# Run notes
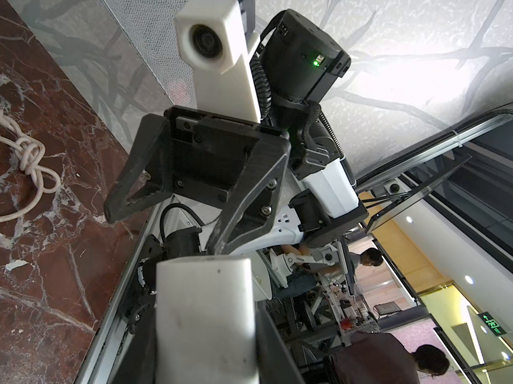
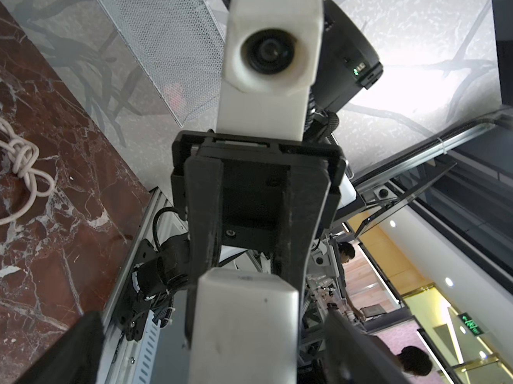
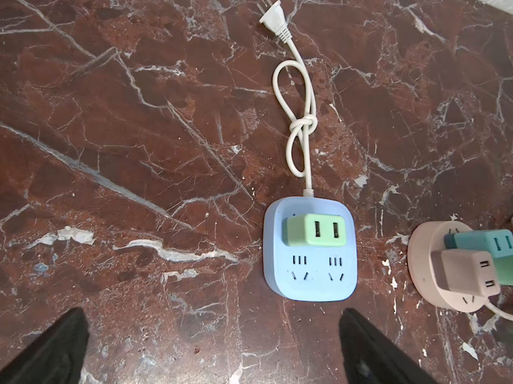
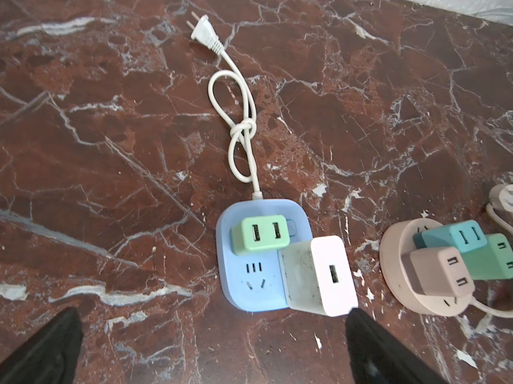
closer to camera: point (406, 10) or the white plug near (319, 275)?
the white plug near (319, 275)
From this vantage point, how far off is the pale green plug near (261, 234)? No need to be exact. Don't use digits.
twenty-two centimetres
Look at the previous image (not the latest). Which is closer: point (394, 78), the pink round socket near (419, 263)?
the pink round socket near (419, 263)
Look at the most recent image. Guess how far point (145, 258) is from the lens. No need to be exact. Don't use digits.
twenty-five centimetres
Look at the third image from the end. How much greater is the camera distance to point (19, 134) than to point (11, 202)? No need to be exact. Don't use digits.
five centimetres
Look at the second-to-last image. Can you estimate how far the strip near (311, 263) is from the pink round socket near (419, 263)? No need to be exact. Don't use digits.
sixteen centimetres
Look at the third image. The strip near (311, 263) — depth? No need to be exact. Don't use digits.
twenty-eight centimetres
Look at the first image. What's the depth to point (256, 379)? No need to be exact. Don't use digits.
eight centimetres
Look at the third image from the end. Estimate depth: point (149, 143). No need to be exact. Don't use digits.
seventy centimetres
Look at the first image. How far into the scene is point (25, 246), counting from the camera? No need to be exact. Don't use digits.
thirty-three centimetres
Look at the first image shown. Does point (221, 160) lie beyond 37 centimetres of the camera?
no
